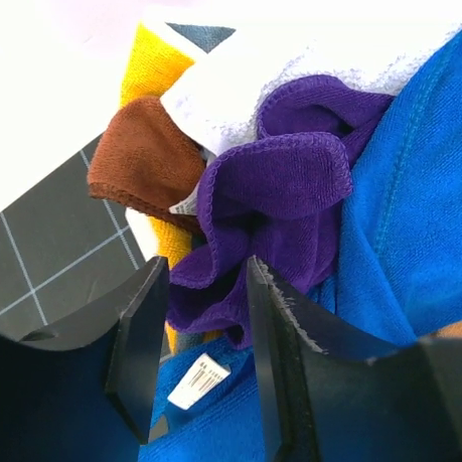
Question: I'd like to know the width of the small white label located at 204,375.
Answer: My estimate is 1.1 cm.

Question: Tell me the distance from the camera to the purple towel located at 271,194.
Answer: 16.3 cm from the camera.

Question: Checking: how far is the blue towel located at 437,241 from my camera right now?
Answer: Roughly 18.6 cm from the viewpoint.

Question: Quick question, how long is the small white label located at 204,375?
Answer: Probably 2.4 cm.

